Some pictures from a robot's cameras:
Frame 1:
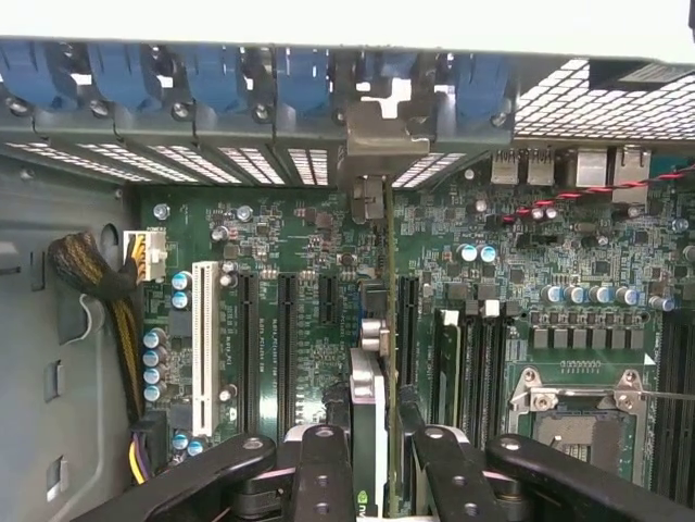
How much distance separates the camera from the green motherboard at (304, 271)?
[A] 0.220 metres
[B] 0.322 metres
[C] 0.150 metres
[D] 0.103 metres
A
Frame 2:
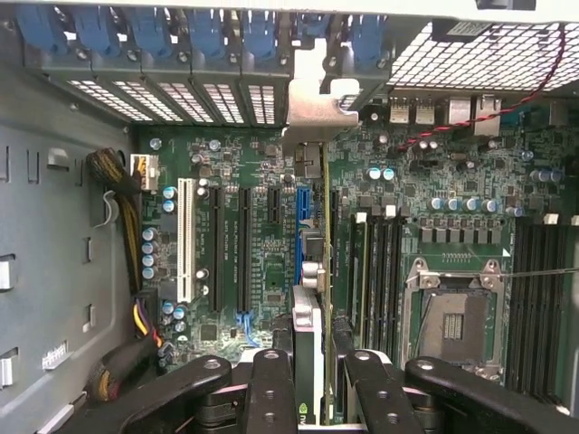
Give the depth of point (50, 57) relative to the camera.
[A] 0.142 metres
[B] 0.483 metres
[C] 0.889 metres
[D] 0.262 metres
A
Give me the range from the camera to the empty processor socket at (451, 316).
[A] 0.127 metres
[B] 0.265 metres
B
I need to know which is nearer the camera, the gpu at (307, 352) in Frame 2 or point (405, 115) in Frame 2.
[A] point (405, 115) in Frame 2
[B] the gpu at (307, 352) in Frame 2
B
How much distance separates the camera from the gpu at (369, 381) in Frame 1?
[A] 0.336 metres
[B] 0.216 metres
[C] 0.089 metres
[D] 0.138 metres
D
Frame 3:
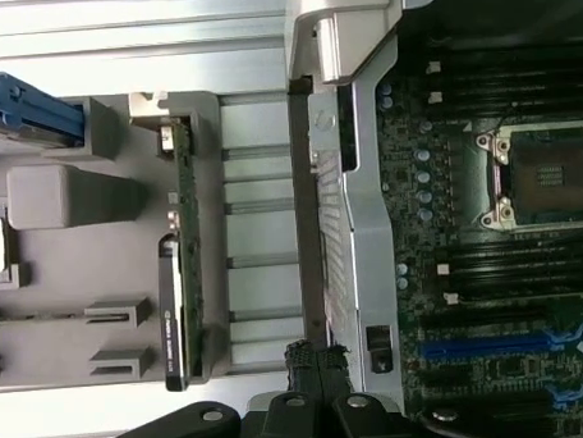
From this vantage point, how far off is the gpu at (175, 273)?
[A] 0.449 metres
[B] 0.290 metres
B
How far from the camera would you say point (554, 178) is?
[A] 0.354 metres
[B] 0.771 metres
A
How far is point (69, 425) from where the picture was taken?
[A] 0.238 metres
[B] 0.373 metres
B
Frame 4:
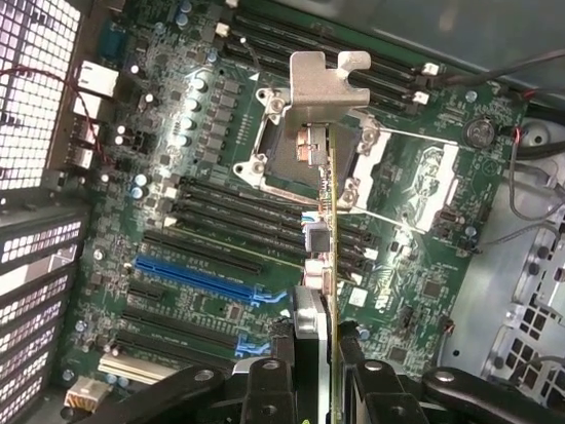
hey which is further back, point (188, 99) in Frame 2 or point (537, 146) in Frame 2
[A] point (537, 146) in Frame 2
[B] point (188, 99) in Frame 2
A
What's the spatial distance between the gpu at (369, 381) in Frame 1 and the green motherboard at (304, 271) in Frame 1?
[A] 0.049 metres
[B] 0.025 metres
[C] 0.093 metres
C
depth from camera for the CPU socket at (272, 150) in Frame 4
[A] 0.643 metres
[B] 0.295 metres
B
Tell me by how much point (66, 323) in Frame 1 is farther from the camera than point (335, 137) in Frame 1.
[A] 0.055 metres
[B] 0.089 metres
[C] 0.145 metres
A
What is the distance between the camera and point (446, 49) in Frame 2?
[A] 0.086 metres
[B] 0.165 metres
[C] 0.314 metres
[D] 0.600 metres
B
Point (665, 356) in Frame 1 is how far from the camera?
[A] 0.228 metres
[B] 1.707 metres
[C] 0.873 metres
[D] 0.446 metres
A
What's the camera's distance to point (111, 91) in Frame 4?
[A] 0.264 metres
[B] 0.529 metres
A
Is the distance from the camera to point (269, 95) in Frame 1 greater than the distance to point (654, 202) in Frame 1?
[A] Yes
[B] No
B
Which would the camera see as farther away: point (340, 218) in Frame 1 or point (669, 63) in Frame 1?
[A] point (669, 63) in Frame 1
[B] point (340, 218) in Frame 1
B
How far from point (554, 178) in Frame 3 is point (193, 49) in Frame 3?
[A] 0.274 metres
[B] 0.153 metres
A
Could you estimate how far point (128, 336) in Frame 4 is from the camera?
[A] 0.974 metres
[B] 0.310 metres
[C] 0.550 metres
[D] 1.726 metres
B
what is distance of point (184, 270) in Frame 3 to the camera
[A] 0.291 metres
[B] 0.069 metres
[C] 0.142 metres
A
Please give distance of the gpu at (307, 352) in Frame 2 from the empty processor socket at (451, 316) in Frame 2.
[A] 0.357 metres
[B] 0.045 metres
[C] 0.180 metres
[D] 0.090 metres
C
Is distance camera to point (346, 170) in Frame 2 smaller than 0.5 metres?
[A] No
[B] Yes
B
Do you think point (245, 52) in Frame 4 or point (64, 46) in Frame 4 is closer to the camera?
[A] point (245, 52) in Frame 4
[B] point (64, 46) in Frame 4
B
